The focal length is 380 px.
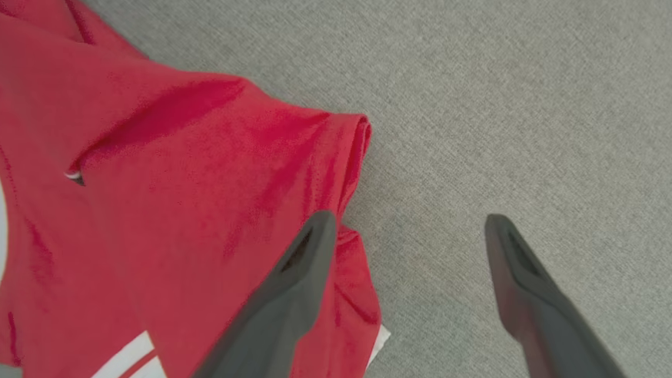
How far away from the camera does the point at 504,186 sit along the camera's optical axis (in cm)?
19.4

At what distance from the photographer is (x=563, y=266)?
0.638 feet

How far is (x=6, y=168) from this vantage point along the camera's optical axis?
192mm

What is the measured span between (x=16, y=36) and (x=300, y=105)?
122mm

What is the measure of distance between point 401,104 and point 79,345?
7.56 inches

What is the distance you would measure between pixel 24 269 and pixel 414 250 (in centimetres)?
18.3

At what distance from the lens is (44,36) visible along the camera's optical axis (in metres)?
0.178

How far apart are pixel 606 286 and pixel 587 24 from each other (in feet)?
0.505

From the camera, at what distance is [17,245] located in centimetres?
19.3

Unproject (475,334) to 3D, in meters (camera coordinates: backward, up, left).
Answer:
(-0.193, -0.078, -0.074)

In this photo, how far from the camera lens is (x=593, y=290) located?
0.640 feet

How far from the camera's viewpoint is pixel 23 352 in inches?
7.64

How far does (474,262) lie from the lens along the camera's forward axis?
0.633 feet

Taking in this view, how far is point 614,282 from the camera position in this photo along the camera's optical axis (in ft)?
0.642

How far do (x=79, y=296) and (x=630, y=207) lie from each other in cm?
29.2

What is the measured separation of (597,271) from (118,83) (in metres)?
0.259

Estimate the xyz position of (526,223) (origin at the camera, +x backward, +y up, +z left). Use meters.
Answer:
(-0.194, -0.019, -0.103)

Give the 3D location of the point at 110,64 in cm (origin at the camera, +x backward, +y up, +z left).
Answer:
(-17.8, 5.4, 9.7)
